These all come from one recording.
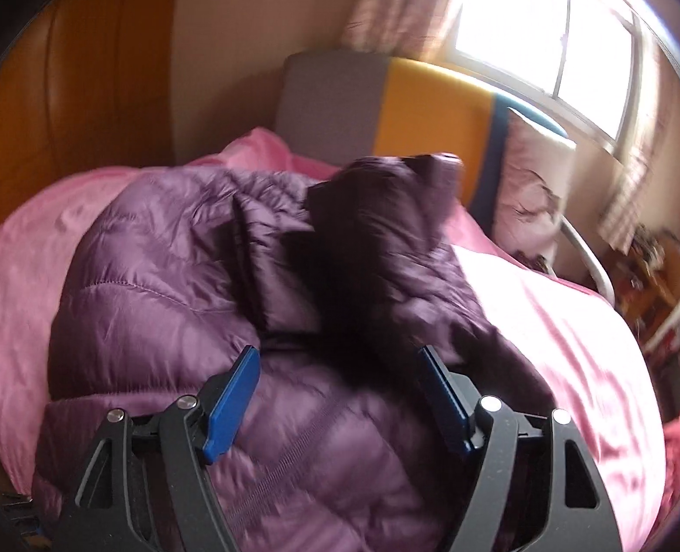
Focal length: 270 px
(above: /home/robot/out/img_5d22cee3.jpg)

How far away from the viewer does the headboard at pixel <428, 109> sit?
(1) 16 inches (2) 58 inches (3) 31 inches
3
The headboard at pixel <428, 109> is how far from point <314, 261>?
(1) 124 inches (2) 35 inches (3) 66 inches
2
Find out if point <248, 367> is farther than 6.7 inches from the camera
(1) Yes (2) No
2
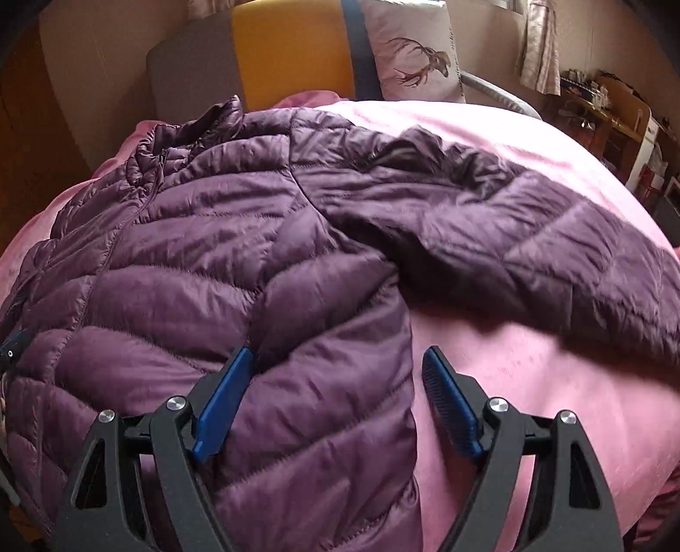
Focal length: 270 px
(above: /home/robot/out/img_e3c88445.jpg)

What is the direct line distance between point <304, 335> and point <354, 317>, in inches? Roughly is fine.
1 inch
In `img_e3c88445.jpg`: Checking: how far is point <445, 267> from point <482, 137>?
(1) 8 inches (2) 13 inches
1
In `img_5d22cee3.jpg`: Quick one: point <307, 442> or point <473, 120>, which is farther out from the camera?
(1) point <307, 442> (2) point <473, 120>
2
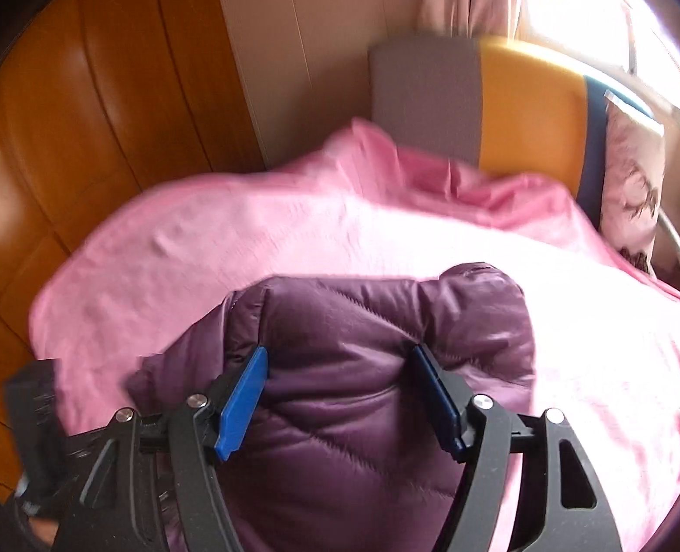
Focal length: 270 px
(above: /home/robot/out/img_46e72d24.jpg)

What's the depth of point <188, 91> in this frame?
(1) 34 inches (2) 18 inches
1
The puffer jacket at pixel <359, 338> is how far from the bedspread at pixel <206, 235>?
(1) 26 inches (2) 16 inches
2
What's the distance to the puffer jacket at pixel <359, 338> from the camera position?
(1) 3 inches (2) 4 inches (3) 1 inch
2
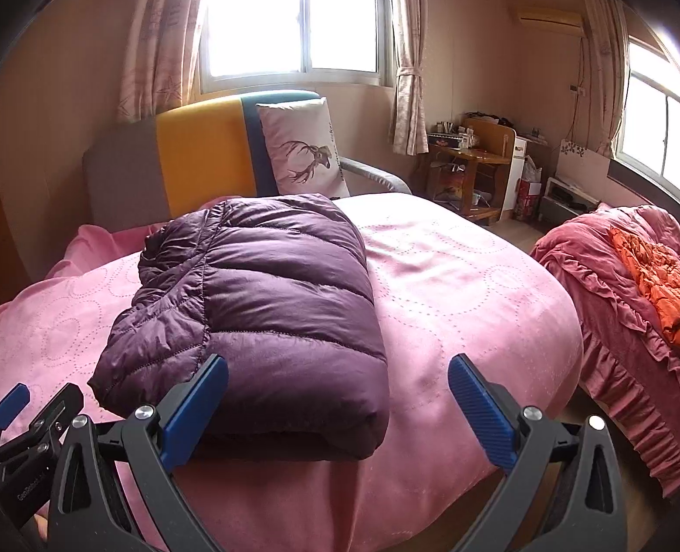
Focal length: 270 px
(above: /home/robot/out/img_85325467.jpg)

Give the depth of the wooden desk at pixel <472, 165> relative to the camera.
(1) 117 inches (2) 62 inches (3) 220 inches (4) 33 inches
2
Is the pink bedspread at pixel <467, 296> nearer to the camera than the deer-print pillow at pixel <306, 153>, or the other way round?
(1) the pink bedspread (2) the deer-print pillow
1
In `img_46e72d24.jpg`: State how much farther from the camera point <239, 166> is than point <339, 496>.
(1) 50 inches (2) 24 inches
1
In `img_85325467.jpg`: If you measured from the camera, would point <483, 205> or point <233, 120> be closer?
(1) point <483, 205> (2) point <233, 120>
2
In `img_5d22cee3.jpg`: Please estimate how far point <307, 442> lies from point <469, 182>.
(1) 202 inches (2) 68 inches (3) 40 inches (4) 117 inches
3
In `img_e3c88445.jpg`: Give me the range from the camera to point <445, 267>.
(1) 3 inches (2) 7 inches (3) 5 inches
3
